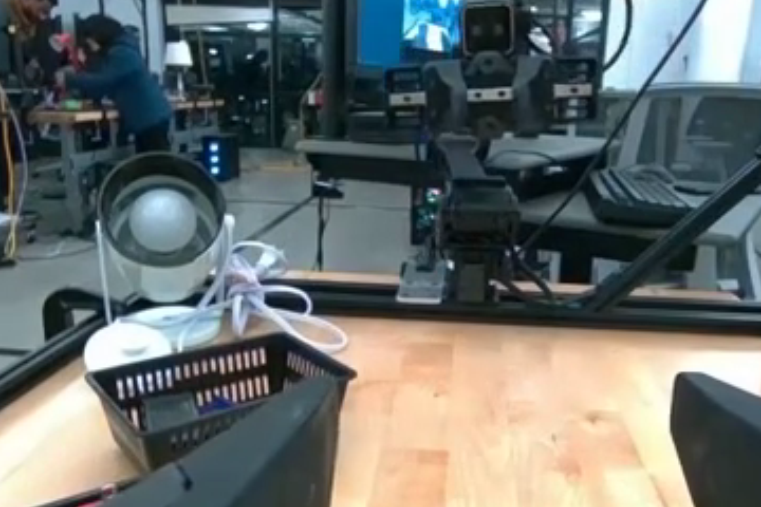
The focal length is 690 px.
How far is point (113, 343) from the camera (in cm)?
58.0
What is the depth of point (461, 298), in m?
0.78
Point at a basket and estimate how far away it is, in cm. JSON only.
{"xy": [176, 398], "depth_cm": 51.2}
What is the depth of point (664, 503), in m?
0.44
